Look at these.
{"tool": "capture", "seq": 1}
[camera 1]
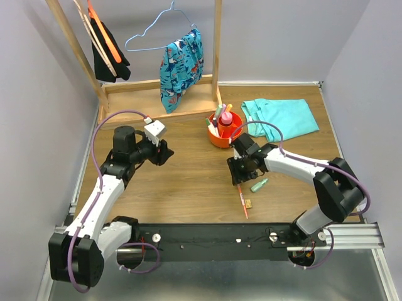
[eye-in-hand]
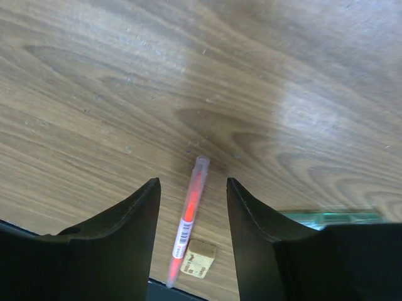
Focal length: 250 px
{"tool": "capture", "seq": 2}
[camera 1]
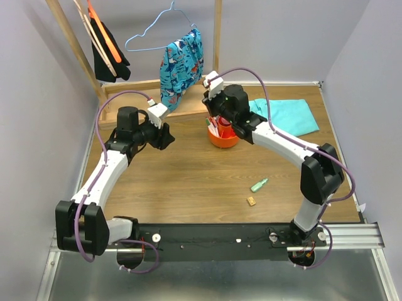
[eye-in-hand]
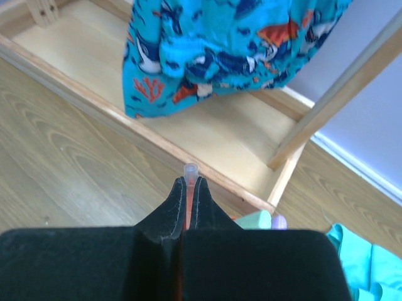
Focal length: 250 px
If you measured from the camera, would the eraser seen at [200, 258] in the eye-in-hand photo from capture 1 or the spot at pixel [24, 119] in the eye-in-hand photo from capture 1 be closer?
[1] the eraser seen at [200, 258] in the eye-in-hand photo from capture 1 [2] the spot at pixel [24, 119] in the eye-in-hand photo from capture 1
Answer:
[2]
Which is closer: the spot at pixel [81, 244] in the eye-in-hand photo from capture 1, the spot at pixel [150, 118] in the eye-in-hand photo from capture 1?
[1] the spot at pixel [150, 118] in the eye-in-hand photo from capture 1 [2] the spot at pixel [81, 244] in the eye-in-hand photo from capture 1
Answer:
[2]
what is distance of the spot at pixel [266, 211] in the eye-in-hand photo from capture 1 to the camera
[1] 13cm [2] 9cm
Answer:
[2]
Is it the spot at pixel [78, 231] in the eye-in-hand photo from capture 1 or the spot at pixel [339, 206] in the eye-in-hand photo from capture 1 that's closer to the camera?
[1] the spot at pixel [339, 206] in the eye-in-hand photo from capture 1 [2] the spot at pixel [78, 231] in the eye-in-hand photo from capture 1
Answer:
[2]
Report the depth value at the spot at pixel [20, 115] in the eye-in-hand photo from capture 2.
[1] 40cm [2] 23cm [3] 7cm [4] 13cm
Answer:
[1]
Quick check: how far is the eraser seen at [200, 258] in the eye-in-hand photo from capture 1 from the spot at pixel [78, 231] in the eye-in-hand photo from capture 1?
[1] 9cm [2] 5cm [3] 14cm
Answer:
[3]
